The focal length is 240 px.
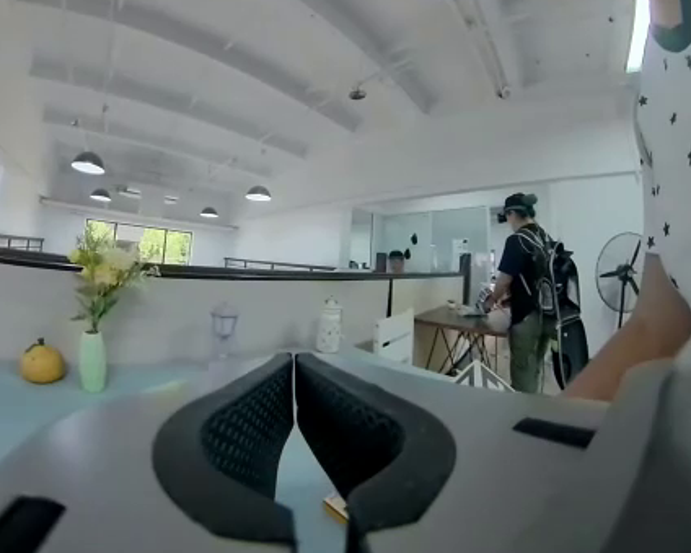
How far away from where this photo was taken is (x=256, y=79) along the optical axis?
2478 millimetres

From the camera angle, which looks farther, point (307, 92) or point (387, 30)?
point (307, 92)

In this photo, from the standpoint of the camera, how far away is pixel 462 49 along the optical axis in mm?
2157

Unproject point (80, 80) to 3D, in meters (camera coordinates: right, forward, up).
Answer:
(-3.576, 1.436, 2.641)

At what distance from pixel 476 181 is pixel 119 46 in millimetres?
5225

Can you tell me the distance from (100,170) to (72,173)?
2.550m

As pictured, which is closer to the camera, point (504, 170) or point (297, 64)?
point (297, 64)

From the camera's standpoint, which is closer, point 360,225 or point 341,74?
point 341,74

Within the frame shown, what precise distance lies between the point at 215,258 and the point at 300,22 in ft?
15.269

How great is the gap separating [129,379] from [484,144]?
430.4 centimetres

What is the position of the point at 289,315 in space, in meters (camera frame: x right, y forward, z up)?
(-0.198, 0.874, -0.145)

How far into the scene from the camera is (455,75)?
2666mm

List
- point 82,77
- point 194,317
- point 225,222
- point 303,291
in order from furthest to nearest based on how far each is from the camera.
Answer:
point 225,222 > point 82,77 > point 303,291 > point 194,317

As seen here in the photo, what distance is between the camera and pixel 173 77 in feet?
7.306

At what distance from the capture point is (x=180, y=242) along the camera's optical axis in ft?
15.049

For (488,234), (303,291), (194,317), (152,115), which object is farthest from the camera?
(488,234)

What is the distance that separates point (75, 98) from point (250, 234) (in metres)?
4.689

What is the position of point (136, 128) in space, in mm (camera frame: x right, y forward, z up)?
(-3826, 2949, 2703)

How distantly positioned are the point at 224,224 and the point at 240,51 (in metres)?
3.738

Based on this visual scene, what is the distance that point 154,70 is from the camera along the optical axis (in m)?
1.979

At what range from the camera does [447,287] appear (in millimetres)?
2282

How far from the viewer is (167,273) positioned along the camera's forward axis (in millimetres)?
536

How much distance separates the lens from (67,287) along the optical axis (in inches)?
12.61
